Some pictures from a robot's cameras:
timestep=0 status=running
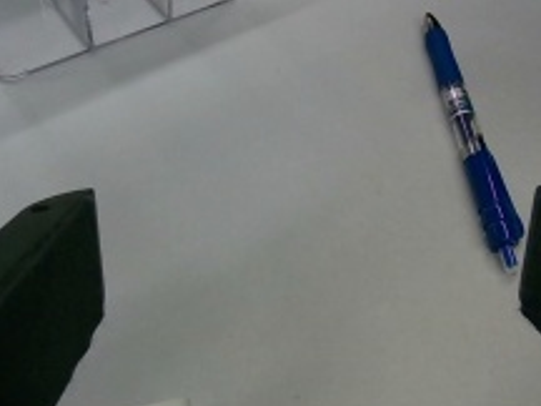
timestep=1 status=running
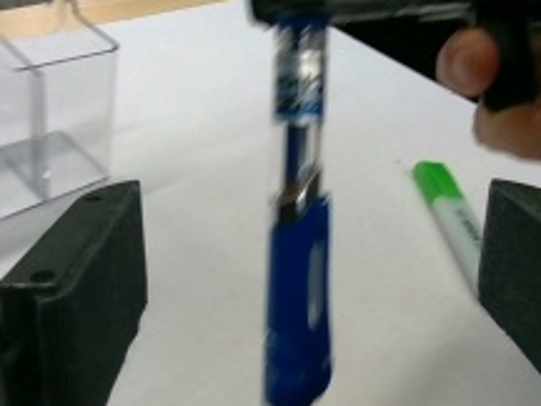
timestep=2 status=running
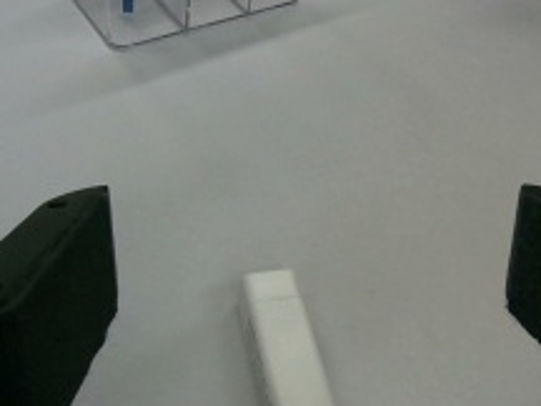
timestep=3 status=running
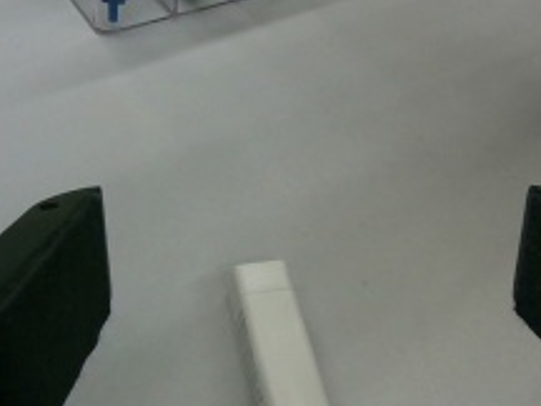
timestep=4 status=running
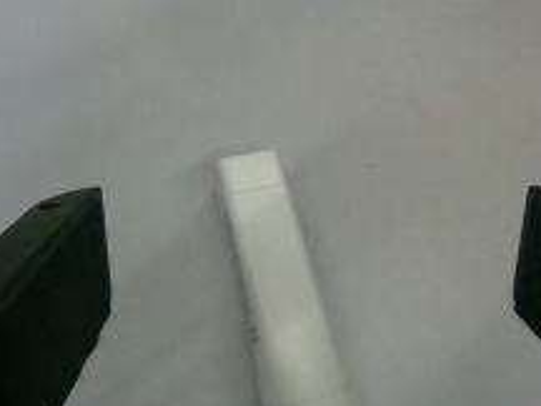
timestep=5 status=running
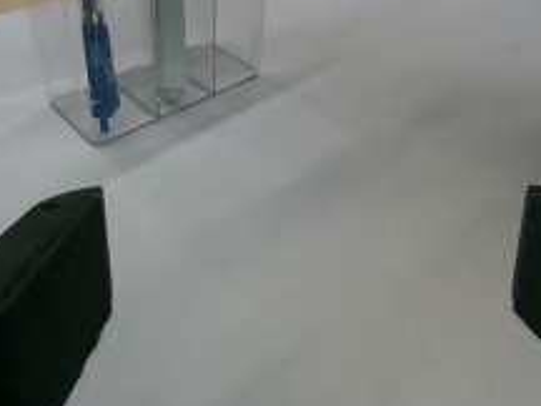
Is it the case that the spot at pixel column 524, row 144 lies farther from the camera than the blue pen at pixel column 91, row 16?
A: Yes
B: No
A
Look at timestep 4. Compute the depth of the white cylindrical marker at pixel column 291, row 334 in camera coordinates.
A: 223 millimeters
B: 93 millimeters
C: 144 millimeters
C
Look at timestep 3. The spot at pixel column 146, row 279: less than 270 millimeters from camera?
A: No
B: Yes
B
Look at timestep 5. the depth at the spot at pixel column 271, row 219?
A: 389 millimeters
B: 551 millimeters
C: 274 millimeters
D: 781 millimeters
C
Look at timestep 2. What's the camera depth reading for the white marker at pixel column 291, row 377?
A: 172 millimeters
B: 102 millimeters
A
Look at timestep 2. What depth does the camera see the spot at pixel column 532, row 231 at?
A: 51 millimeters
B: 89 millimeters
B
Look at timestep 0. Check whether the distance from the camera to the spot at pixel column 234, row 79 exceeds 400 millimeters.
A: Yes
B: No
B
